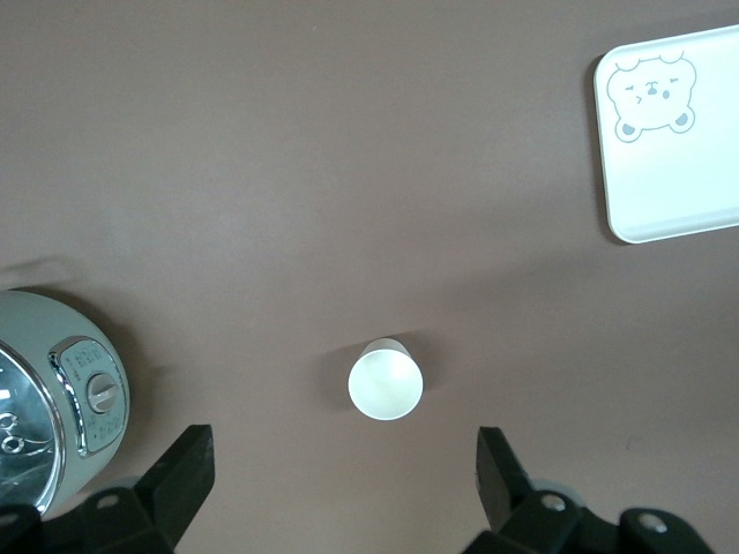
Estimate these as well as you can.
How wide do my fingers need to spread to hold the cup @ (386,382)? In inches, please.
3 inches

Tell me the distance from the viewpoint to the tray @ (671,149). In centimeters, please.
52 centimeters

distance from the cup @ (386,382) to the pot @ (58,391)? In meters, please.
0.31 meters

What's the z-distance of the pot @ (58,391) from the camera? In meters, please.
0.41 meters

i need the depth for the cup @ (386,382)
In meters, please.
0.47 meters

